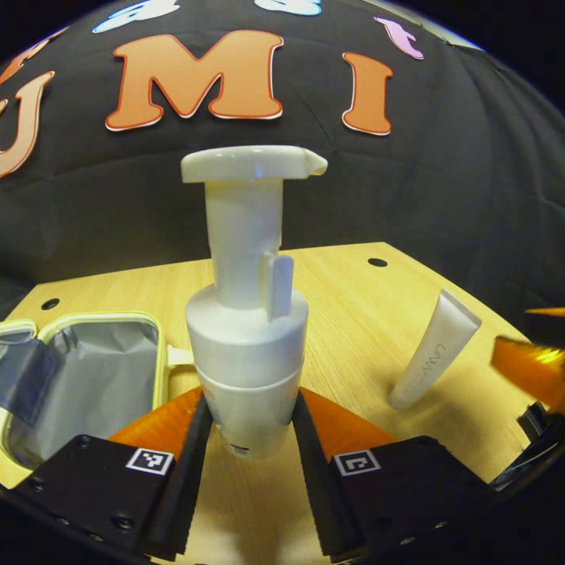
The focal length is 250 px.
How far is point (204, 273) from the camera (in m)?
0.62
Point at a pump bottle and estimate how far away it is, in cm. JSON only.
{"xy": [246, 330], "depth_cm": 7.8}
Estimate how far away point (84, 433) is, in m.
0.22
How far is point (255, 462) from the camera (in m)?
0.21
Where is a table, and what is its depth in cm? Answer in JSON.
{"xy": [348, 313], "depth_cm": 45.0}
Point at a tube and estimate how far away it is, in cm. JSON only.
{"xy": [433, 349], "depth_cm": 19.2}
